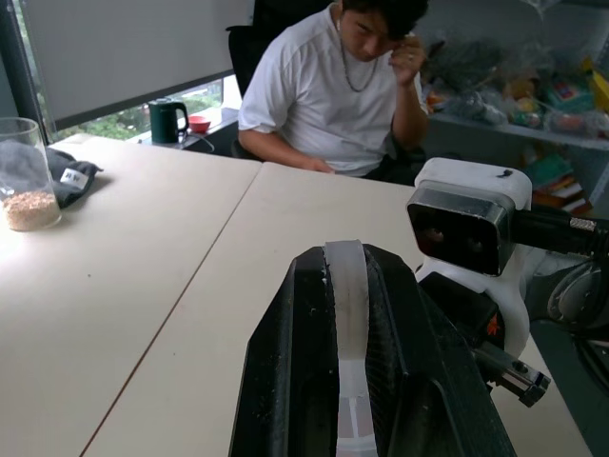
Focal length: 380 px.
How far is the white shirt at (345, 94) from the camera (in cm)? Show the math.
Actual span: about 38.9 cm
Opposite edges: (262, 58), (392, 115)
Span in the image = sqrt((392 - 262)^2 + (115 - 58)^2) = 142 px
Distance from the camera = focal length * actual span / span in the image = 380 * 38.9 / 142 = 104.1 cm
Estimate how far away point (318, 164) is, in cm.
90.6
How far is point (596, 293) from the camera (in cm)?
24.1
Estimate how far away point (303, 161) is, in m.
0.939
